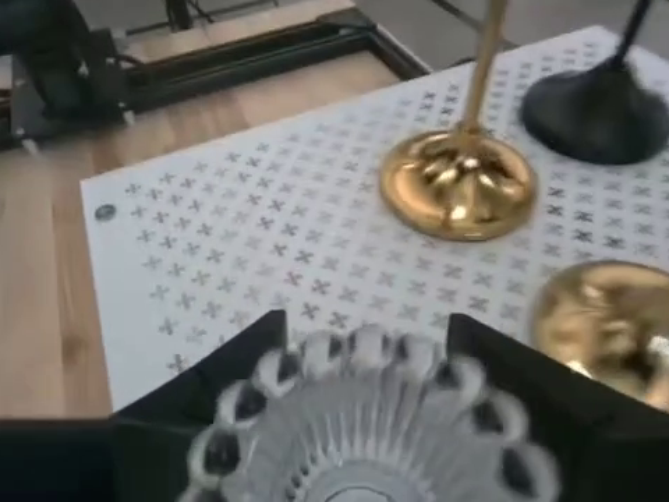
Q1. What is the distance between the camera and the spot at pixel (644, 71)? [mm]
A1. Maybe 252 millimeters.

Q2. how far the spot at pixel (644, 71) from the spot at pixel (390, 161)
[mm]
A2. ~166 millimeters

Q3. Compare the depth of the spot at pixel (548, 313) and the spot at pixel (462, 223); which is closer to the camera?
A3. The spot at pixel (548, 313) is nearer.

Q4. Camera-wise, the spot at pixel (390, 161) or the spot at pixel (138, 290), which is closer?
A4. The spot at pixel (138, 290) is in front.

Q5. From the camera, how far is the spot at pixel (202, 253)? [mm]
A5. That's 183 millimeters.

Q6. the camera and the spot at pixel (630, 138) more than 500 millimeters apart? Write 1 for yes and 0 for no.
A6. 0

Q7. Could you tell me how far apart the spot at pixel (630, 138) and the spot at pixel (548, 313) really are? [mm]
A7. The distance is about 108 millimeters.

